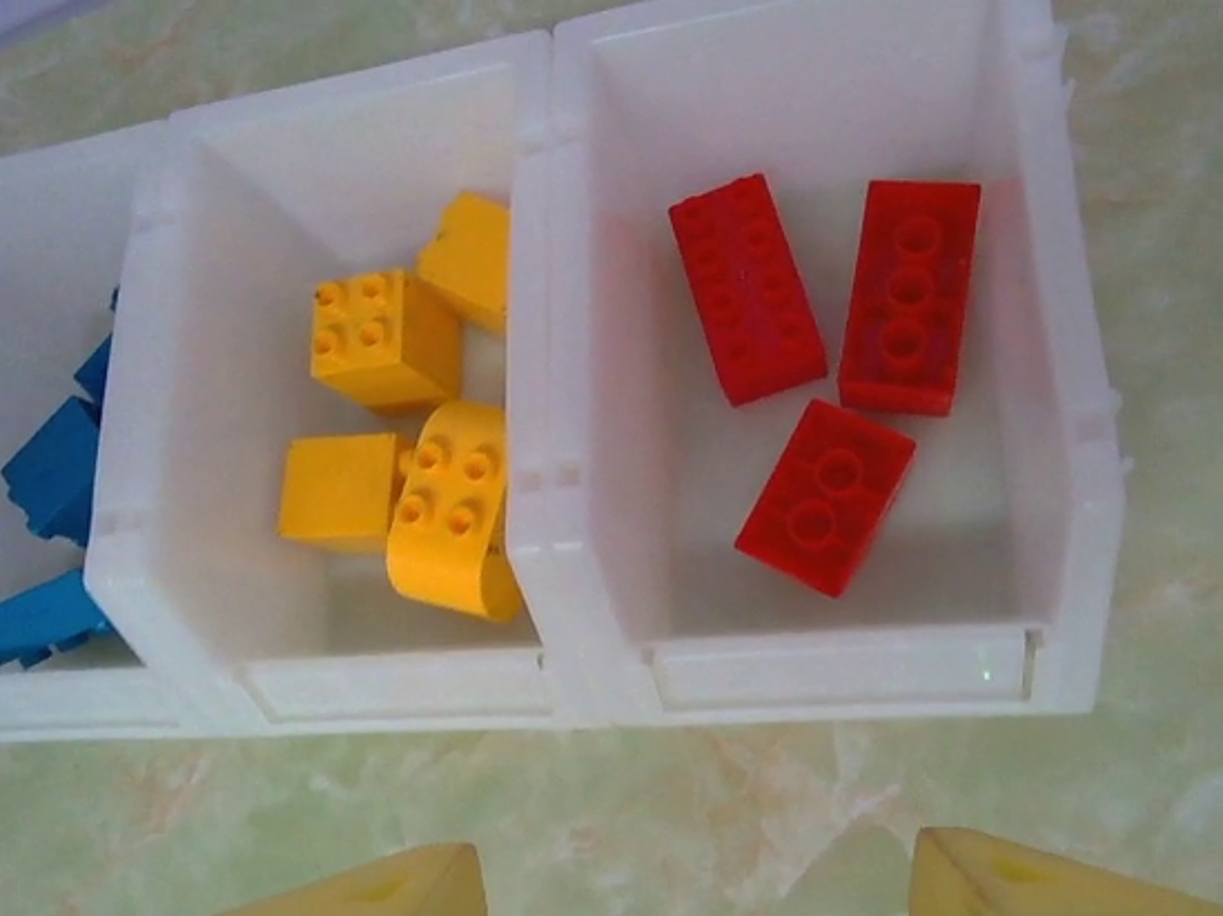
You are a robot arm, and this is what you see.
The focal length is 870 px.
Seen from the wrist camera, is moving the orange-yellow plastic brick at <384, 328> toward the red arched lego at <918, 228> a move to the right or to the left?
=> Right.
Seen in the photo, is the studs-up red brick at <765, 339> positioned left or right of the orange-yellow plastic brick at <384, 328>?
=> Right.
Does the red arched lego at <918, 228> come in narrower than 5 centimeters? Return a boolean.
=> True
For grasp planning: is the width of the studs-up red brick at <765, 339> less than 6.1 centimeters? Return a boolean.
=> True
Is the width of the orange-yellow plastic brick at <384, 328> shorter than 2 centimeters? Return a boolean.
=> False
